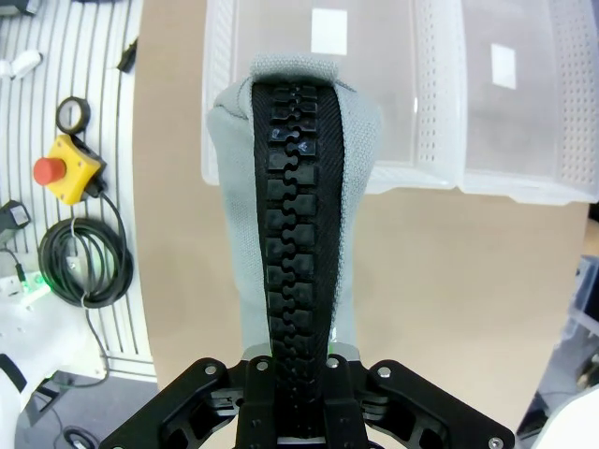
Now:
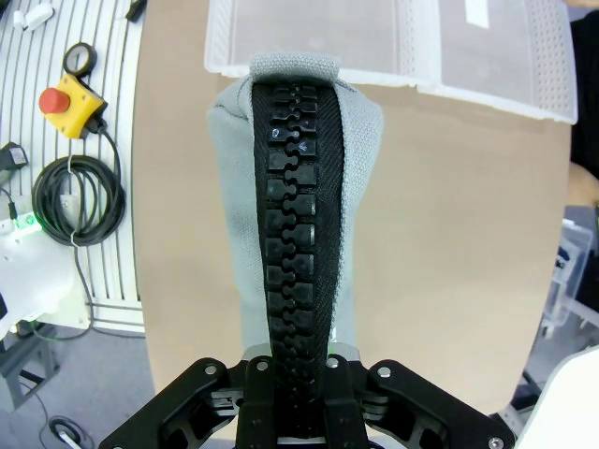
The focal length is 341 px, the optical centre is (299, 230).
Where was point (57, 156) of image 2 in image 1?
[60, 218]
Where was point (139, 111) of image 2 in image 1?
[138, 199]
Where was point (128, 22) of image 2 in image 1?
[120, 73]
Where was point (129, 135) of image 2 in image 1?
[131, 196]
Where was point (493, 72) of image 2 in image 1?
[518, 140]
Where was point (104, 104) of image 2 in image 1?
[102, 165]
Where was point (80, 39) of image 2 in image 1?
[72, 92]
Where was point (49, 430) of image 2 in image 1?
[63, 439]
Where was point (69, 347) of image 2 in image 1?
hidden
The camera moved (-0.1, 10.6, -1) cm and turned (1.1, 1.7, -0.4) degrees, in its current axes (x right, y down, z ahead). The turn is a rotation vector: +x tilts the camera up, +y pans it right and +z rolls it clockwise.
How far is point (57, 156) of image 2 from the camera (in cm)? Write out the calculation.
In image 1: (60, 218)
Lens distortion: too large to triangulate
Depth by eye ~ 45.5 cm
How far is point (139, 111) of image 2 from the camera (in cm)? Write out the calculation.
In image 1: (138, 199)
Lens distortion: too large to triangulate
Depth by eye ~ 33.7 cm
